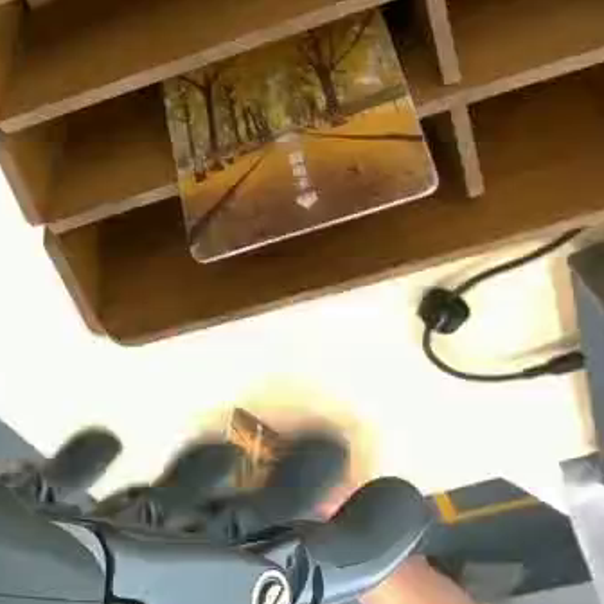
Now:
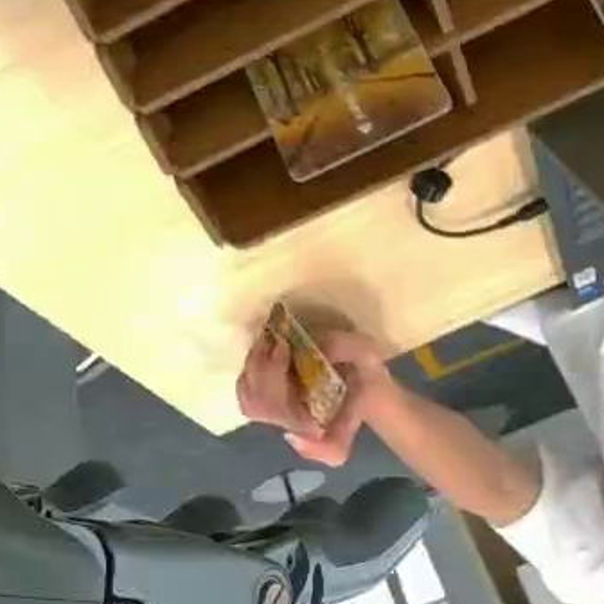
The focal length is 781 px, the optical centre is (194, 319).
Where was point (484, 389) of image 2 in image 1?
[498, 545]
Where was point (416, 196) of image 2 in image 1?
[423, 322]
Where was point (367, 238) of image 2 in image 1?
[354, 360]
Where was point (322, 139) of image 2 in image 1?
[244, 208]
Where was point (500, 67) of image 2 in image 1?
[525, 147]
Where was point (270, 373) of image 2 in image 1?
hidden
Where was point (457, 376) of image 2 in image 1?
[472, 523]
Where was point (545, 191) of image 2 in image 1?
[584, 342]
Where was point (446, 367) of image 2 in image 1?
[462, 513]
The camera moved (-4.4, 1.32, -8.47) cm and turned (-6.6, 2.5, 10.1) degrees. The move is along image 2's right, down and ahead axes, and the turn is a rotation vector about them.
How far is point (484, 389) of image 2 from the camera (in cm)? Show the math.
Same point in image 1: (498, 545)
Lens distortion: small
With the camera's turn undone = (498, 545) rotated by (6.6, -2.5, -10.1) degrees = (479, 397)
Shift in y = 397 - 389 = 8 px, too small to triangulate
Depth: about 273.6 cm
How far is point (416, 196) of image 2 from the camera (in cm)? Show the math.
Same point in image 1: (423, 322)
Lens distortion: small
With the camera's turn undone = (423, 322) rotated by (6.6, -2.5, -10.1) degrees = (378, 195)
Shift in x = 378 - 416 = -38 px
Pixels from centre = 378 - 194 = 184 px
Depth = (focal length * move right - pixels from centre * move ahead) / shift = (781 * (-4.4) - 184 * (-8.47)) / (-38) = (-3436.4 - (-1558.48)) / (-38) = -1877.92 / (-38) = 49.4 cm
